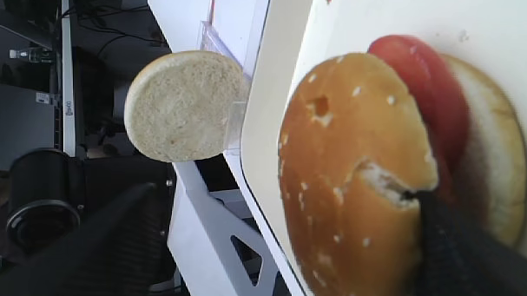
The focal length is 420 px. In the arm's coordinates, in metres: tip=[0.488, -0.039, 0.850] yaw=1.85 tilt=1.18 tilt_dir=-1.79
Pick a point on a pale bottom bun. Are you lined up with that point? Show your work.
Pale bottom bun: pixel (495, 157)
Spot straight below the gripper: (306, 215)
Offset right in the picture ~ 0.018 m
Offset up in the picture ~ 0.017 m
Picture right, in the arm's axes = (cos(yaw), sin(yaw)) = (cos(1.85), sin(1.85)) = (-0.276, 0.961)
Picture up, in the arm's axes = (-sin(yaw), cos(yaw)) = (-0.961, -0.276)
Move = offset right * picture right + offset up * picture up = 0.018 * (-0.276, 0.961) + 0.017 * (-0.961, -0.276) = (-0.021, 0.013) m
Target = tip + move = (0.488, -0.039) + (-0.021, 0.013) = (0.467, -0.026) m
Distance to move = sqrt((-0.021)**2 + 0.013**2) = 0.025 m
Lined up (within 0.02 m)? 0.025 >= 0.02, so no
